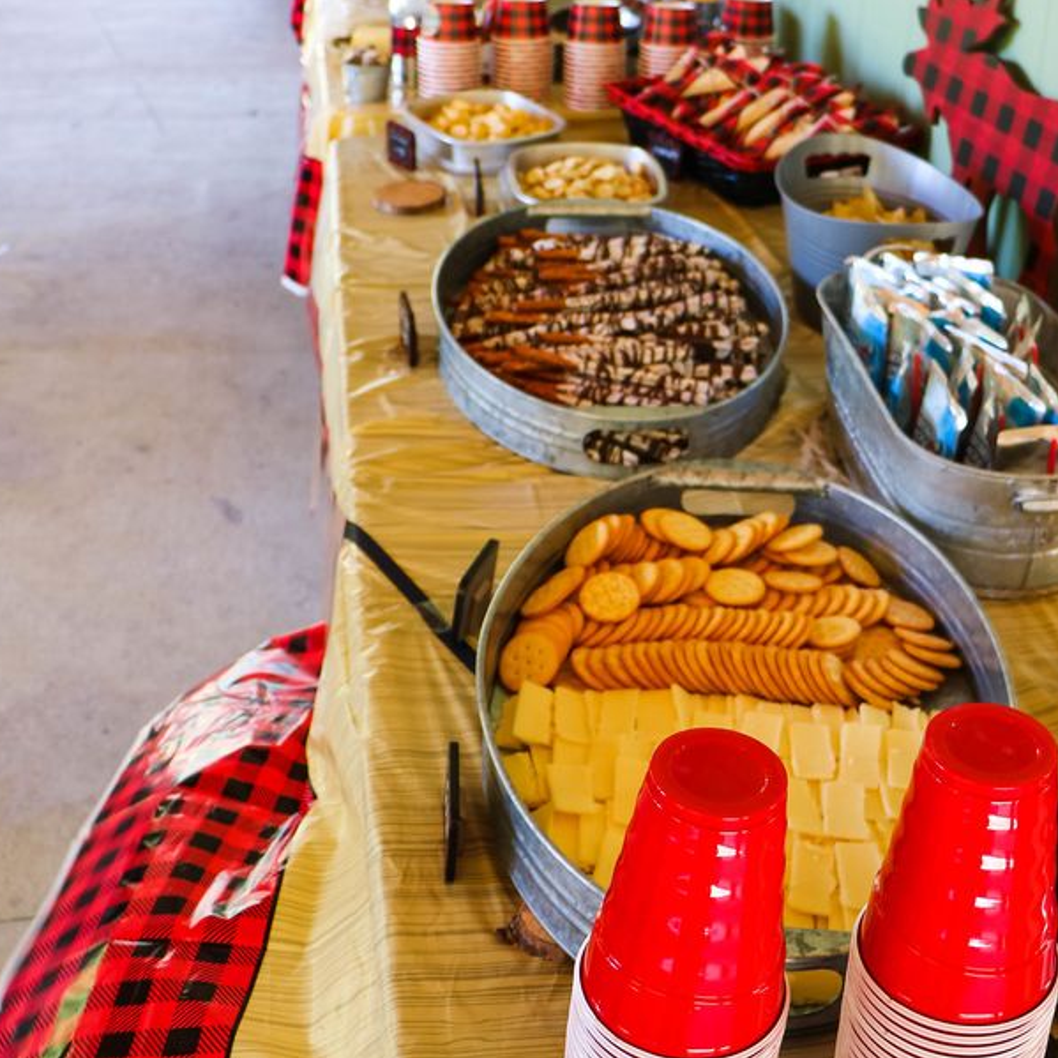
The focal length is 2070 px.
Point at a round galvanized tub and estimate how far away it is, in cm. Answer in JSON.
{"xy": [716, 506], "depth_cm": 142.9}
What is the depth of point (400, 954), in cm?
115.8
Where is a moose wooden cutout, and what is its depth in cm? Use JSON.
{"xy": [1002, 122], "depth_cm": 187.0}
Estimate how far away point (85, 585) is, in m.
2.31
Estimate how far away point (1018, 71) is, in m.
1.86
